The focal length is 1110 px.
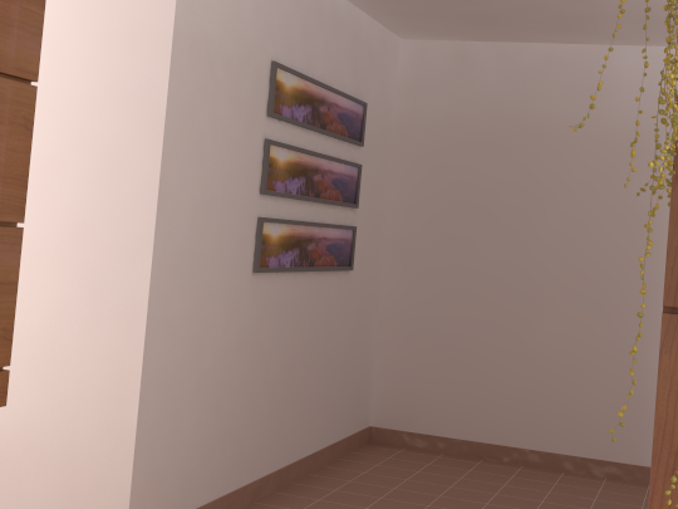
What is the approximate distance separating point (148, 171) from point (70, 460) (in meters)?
1.10

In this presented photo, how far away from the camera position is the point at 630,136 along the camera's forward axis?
6.43 meters

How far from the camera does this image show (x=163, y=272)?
164 inches

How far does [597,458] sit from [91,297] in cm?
351

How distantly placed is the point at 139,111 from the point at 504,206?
311 centimetres

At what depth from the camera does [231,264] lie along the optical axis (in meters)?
4.74

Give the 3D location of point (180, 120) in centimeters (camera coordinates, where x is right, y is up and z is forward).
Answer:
(-60, 51, 416)

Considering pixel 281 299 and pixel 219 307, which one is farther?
pixel 281 299

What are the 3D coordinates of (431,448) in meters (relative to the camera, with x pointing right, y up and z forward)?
(0.56, -1.16, 6.79)

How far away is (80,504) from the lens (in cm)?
414

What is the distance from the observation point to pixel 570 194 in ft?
21.5

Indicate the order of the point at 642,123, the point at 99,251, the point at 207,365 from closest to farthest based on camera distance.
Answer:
the point at 99,251
the point at 207,365
the point at 642,123

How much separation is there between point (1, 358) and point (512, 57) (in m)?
4.65

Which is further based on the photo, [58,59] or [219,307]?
[219,307]

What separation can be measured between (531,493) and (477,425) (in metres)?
0.85

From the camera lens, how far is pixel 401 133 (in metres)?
6.87

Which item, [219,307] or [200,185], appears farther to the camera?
[219,307]

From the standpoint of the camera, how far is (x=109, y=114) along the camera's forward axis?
4.12m

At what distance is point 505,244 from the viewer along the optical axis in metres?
6.66

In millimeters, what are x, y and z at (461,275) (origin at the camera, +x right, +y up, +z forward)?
(739, -126, 6748)

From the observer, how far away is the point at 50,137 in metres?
4.20

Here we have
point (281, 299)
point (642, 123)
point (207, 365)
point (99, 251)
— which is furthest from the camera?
point (642, 123)

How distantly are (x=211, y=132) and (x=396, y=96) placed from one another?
8.59 ft
